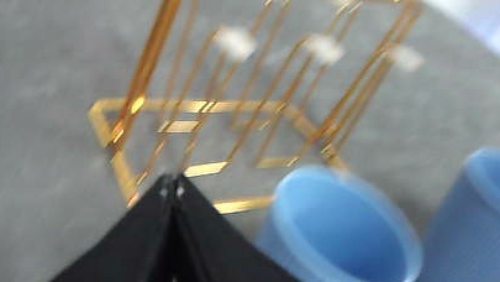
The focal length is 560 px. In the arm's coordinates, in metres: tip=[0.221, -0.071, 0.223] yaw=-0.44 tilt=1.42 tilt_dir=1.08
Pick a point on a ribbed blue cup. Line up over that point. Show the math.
Ribbed blue cup: pixel (493, 224)
Spot straight below the gripper: below the image
Gap right in the image ≈ 0.276 m
Gap up in the image ≈ 0.194 m
Image right, in the arm's axes = (cos(yaw), sin(yaw)) = (cos(-0.44), sin(-0.44)) = (0.905, -0.426)
Image up, in the arm's axes = (-sin(yaw), cos(yaw)) = (0.426, 0.905)
Move = gap right · image right + gap up · image up = 0.276 · (0.905, -0.426) + 0.194 · (0.426, 0.905) = (0.332, 0.058) m
Target = tip + move = (0.221, -0.071) + (0.332, 0.058) = (0.553, -0.013) m
Length of the move = √(0.332² + 0.058²) = 0.337 m
Lined up to begin with (within 0.02 m)? 0.337 ≥ 0.02, so no
